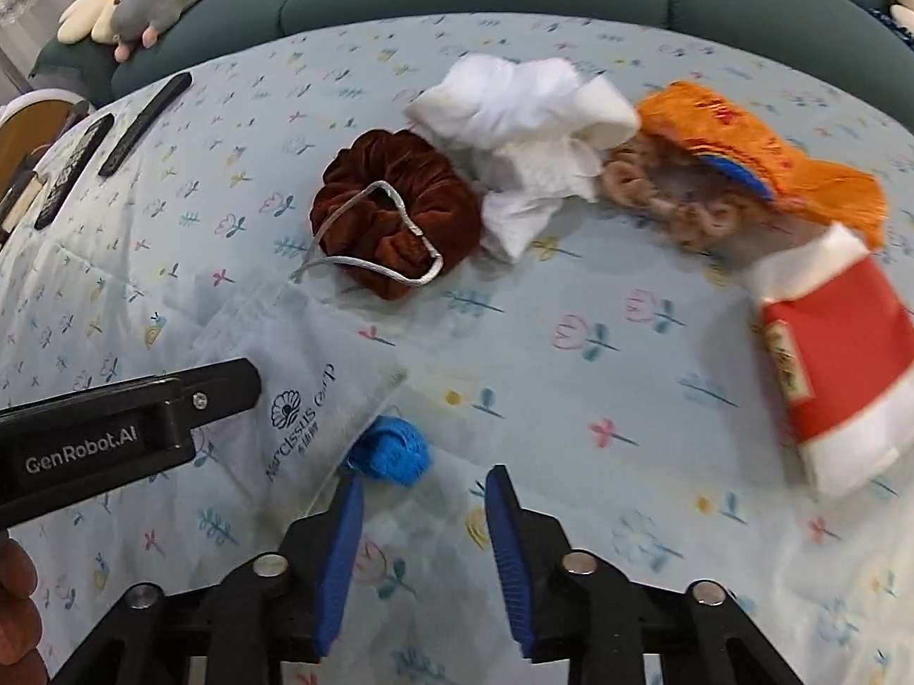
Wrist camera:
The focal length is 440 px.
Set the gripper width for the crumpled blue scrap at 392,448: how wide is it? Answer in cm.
Maybe 2.3 cm.
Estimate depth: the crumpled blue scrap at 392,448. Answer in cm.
The camera is 13.4 cm from the crumpled blue scrap at 392,448.
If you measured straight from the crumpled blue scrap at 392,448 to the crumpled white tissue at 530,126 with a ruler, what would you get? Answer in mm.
Around 131 mm, point to point.
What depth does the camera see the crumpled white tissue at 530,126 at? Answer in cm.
Around 14.9 cm.
